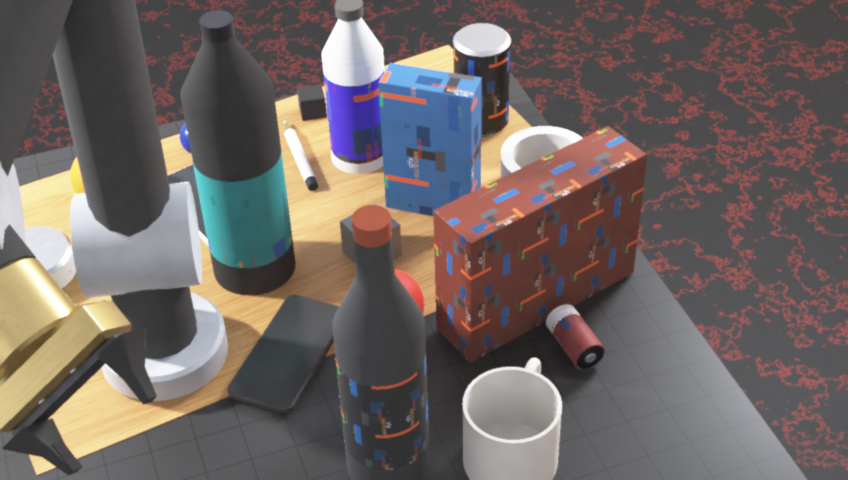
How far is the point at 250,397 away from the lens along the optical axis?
123.3cm

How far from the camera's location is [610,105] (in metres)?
2.900

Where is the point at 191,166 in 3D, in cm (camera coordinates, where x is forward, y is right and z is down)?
(149.6, -27.0, -8.6)

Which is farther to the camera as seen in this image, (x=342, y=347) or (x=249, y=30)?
(x=249, y=30)

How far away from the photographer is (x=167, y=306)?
1198 millimetres

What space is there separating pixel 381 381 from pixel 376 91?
18.52 inches

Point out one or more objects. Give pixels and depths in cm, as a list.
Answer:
- mug (511,417): 120.3 cm
- block (312,102): 155.2 cm

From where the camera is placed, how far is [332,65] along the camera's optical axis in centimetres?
139.9

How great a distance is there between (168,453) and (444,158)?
42.3 cm

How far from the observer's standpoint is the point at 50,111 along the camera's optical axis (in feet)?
9.635

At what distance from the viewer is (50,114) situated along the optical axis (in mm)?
2928

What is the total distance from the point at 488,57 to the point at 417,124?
157 mm

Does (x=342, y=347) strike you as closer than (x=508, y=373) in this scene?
Yes

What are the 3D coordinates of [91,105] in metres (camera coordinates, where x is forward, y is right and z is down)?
(1.059, -0.274, -0.111)

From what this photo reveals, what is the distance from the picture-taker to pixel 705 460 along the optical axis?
1.176 m

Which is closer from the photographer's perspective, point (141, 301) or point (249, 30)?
point (141, 301)

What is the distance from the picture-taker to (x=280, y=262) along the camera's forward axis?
4.383 feet

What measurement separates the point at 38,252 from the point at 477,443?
1.756 ft
